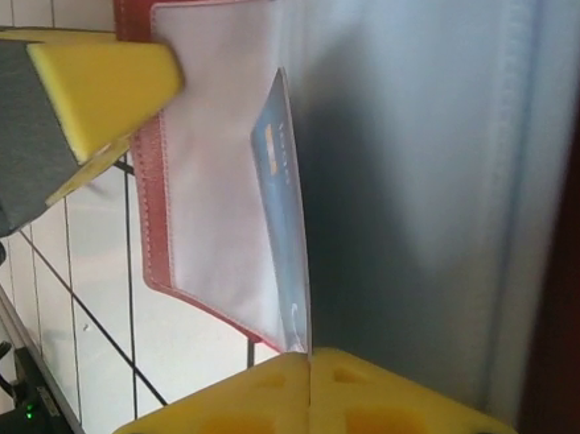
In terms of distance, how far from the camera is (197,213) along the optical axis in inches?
6.68

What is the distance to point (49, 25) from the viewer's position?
29.1 cm

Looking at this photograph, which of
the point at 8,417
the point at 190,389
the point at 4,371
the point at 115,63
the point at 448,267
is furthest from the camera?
the point at 4,371

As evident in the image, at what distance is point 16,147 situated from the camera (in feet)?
0.490

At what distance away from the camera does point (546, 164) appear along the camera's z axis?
76mm

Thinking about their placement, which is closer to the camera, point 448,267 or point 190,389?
point 448,267

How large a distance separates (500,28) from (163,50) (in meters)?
0.111

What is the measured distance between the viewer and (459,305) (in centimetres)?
8.8

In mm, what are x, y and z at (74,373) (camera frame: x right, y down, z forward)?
(-146, 106, 360)

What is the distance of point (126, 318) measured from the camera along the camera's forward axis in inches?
10.26

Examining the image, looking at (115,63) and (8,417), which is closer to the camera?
(115,63)

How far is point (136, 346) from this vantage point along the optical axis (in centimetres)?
25.4

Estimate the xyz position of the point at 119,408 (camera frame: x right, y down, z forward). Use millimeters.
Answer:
(-92, 104, 289)

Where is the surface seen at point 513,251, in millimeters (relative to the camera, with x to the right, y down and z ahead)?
(35, 5, 81)

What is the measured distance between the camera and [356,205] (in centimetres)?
10.4

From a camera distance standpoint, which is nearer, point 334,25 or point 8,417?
point 334,25

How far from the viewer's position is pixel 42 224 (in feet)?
1.223

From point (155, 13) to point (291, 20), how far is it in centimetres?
6.5

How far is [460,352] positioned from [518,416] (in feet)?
0.062

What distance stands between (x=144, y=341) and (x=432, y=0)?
0.206m

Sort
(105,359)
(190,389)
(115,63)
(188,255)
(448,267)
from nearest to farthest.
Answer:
(448,267), (115,63), (188,255), (190,389), (105,359)

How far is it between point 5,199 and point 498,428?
14.9 cm

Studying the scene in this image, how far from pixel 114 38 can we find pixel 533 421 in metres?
0.169
